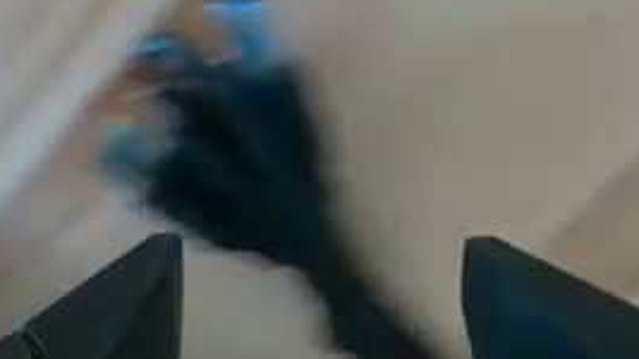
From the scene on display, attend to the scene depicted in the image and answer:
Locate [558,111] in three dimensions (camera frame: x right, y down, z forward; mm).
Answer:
(52, -15, 176)

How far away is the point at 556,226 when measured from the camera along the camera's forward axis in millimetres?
185

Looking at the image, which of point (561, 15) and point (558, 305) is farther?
point (561, 15)

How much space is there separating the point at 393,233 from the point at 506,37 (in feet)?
0.165

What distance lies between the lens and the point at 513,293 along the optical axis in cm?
8.7

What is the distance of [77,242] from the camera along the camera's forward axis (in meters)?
0.175

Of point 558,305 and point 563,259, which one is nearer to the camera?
point 558,305

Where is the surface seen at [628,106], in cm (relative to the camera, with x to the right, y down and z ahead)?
(6.7, -1.6, 17.7)

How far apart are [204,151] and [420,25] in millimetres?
54

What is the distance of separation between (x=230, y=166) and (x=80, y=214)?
0.120 feet

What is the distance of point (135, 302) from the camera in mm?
80

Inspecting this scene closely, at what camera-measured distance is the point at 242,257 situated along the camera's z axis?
18.0cm

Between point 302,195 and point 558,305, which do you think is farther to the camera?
point 302,195

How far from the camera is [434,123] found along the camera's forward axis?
0.174 m

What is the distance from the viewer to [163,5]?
16.0 centimetres

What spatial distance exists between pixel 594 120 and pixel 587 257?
1.30 inches

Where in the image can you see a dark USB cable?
(266, 192)

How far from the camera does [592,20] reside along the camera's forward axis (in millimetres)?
170
